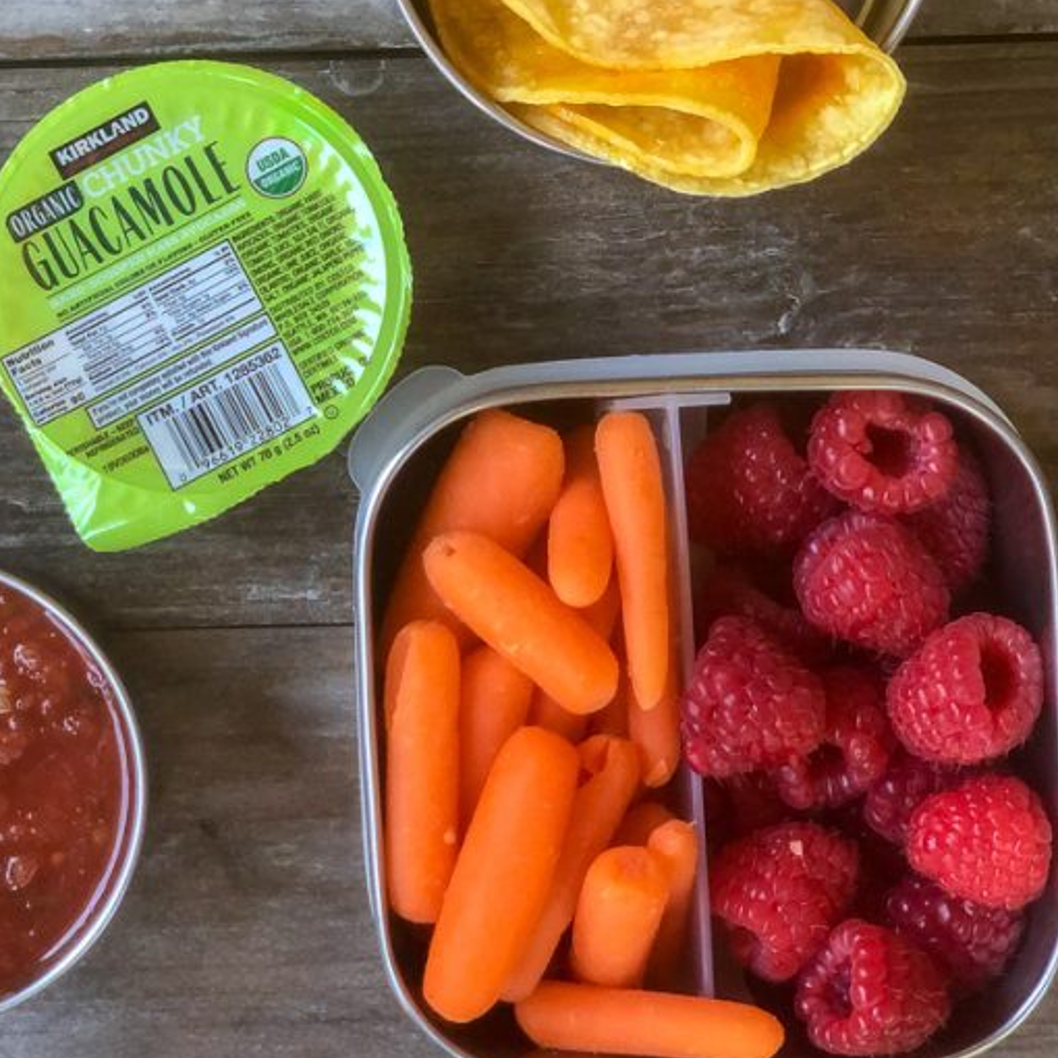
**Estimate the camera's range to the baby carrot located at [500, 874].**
Around 0.368 m

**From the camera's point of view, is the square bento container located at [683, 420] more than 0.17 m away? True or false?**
True

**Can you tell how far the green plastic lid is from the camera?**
Around 0.378 m

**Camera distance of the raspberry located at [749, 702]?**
Around 0.365 m

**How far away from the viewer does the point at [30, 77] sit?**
Around 0.409 m

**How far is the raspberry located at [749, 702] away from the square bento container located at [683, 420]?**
Around 0.056 m

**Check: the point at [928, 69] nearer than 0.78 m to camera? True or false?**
True

